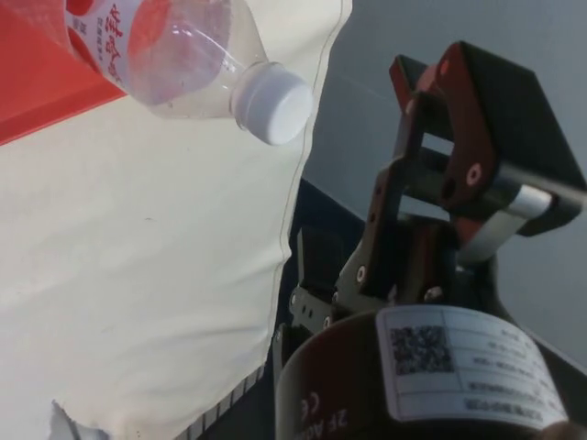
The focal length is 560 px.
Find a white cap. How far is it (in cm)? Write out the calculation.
Pixel: (273, 105)
Opposite edges: (254, 134), (295, 75)
Span in pixels = sqrt((295 - 254)**2 + (134 - 75)**2) = 72 px
Actual span ~ 3.0 cm
Distance = focal length * actual span / span in pixels = 560 * 3.0 / 72 = 23.3 cm
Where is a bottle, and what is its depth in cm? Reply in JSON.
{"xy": [188, 59], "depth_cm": 24.2}
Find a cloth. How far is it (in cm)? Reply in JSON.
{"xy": [145, 224], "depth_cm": 60.1}
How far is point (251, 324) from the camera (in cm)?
101.8
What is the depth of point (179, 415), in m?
0.996
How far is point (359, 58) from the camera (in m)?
1.295
